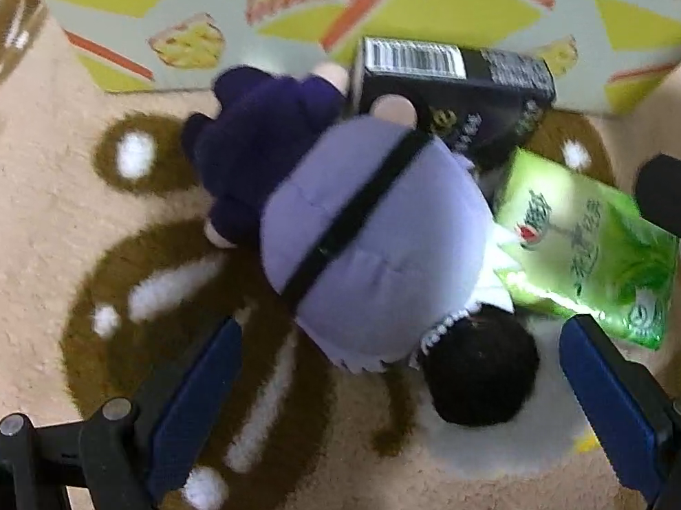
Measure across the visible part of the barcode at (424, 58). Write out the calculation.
Physical size ≈ 3.0 cm
Edges: (365, 54), (464, 62)
Size in the image = √((464 - 365)² + (62 - 54)²) = 99 px
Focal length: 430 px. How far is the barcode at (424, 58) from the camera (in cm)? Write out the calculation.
Depth = focal length × physical size / size in the image = 430 × 3.0 / 99 = 13.0 cm
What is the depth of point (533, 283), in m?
0.13
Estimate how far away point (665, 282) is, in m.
0.13
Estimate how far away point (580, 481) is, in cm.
13.5
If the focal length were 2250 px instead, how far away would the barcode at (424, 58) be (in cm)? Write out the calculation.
Depth = focal length × physical size / size in the image = 2250 × 3.0 / 99 = 68.2 cm
